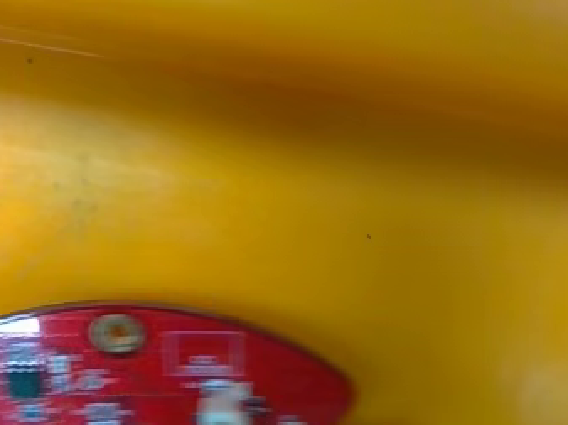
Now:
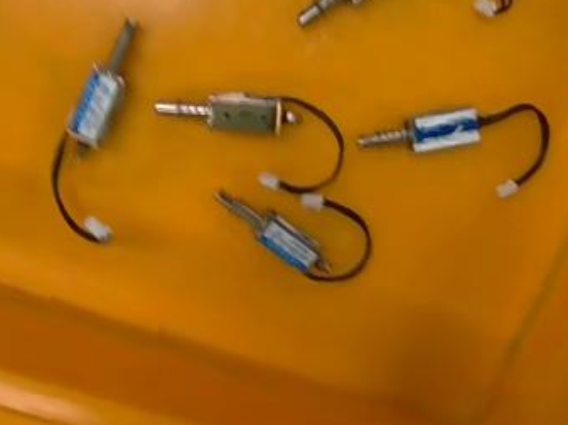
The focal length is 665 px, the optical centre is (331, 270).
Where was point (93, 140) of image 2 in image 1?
out of view
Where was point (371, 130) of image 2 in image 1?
out of view
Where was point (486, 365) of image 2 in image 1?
out of view
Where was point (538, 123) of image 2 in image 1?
out of view
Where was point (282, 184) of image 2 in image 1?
out of view
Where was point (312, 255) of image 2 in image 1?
out of view
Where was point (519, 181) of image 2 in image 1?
out of view
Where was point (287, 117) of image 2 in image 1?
out of view
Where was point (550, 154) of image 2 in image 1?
out of view
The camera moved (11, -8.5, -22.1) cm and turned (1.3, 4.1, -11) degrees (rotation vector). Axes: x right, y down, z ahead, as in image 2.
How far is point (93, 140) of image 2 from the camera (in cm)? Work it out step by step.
Match in image 1: out of view, so can't triangulate
Depth ≈ 27.1 cm
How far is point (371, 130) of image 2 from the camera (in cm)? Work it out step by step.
Match in image 1: out of view, so can't triangulate
Depth ≈ 29.7 cm
